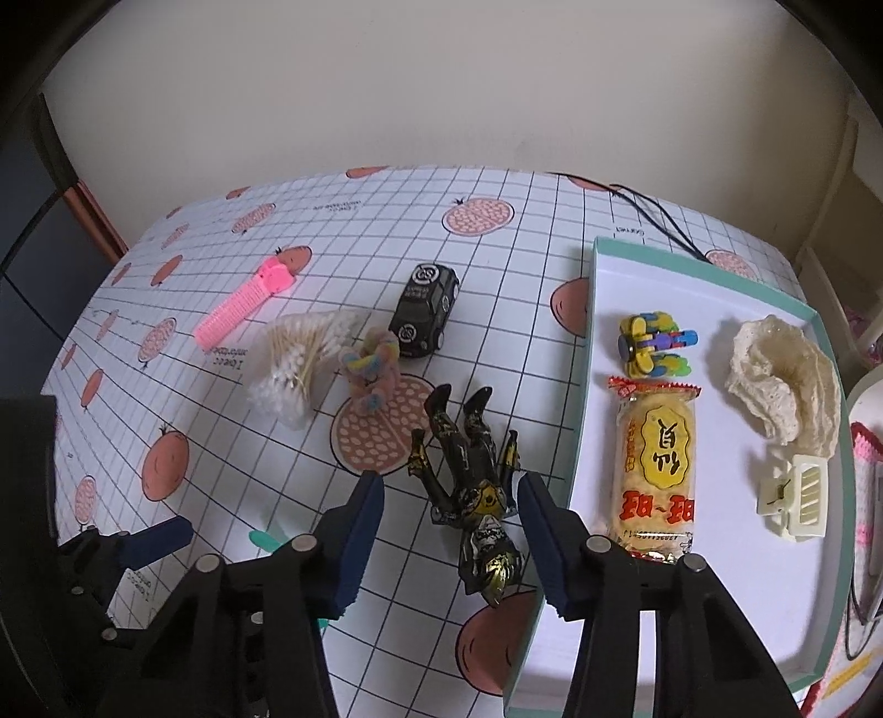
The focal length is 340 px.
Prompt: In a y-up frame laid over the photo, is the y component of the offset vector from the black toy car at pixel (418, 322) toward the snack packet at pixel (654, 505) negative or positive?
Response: negative

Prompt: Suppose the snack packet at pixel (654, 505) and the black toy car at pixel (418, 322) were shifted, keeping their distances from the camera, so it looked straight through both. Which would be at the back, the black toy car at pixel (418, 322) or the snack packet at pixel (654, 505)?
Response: the black toy car

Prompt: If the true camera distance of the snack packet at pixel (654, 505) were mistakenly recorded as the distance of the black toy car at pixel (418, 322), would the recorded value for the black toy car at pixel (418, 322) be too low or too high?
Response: too low

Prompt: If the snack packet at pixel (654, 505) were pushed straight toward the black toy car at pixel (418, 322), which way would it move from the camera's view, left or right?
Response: left

